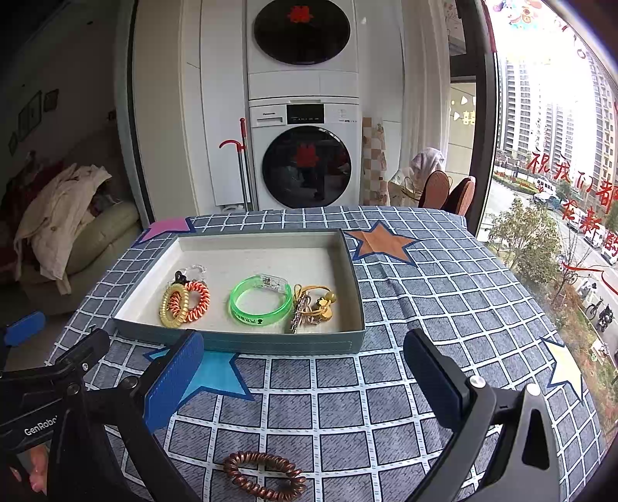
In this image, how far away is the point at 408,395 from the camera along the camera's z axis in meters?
0.178

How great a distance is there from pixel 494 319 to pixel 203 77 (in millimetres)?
1516

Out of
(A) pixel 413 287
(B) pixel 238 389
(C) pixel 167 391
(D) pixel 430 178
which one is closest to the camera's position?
(C) pixel 167 391

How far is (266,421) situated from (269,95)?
132.2 cm

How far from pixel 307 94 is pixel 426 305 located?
3.943 ft

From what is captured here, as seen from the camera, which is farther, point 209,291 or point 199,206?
point 199,206

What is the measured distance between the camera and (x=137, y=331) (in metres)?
0.219

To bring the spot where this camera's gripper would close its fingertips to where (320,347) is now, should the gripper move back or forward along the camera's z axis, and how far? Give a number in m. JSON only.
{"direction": "forward", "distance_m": 0.087}

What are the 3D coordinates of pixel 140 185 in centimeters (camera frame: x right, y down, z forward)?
(-81.3, -39.1, 94.5)

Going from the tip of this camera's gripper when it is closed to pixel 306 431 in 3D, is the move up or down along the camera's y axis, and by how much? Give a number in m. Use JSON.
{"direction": "down", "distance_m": 0.101}

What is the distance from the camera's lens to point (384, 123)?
122.4cm

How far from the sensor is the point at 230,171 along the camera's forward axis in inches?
49.27

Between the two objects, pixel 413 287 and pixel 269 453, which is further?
pixel 413 287

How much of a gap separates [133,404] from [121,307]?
0.872ft

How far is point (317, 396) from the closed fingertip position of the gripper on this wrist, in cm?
10.0

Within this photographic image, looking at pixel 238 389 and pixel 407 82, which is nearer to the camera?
pixel 238 389

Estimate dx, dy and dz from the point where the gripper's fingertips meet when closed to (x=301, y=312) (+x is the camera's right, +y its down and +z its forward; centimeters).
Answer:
(-0.2, 1.7, 12.6)

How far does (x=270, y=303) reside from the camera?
0.286 meters

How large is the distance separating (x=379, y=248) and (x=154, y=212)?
1.126 metres

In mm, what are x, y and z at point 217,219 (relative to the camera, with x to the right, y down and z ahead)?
(-193, -99, 510)

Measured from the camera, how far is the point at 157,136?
822 mm

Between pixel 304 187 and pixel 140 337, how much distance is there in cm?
121.4

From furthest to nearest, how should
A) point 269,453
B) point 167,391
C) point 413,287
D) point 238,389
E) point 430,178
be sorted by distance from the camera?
point 430,178
point 413,287
point 238,389
point 269,453
point 167,391

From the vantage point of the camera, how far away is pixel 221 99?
1011 millimetres

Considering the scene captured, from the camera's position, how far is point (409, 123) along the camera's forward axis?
1.001 metres

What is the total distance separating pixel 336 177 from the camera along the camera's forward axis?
1279 mm

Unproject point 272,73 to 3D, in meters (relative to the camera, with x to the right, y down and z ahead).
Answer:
(-0.152, -0.983, 0.935)
